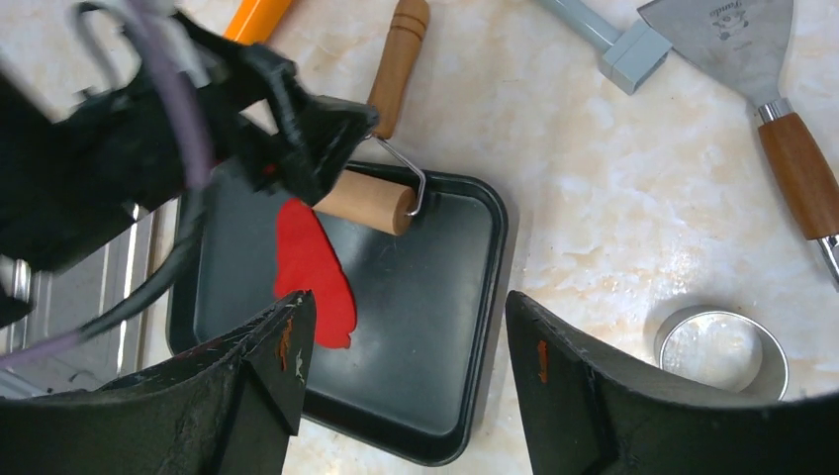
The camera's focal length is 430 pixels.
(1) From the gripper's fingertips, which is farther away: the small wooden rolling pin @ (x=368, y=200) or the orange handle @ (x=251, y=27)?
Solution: The orange handle.
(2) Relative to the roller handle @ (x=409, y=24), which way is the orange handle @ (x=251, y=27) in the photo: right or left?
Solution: Left.
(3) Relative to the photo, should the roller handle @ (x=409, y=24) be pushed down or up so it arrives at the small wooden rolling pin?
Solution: Down.
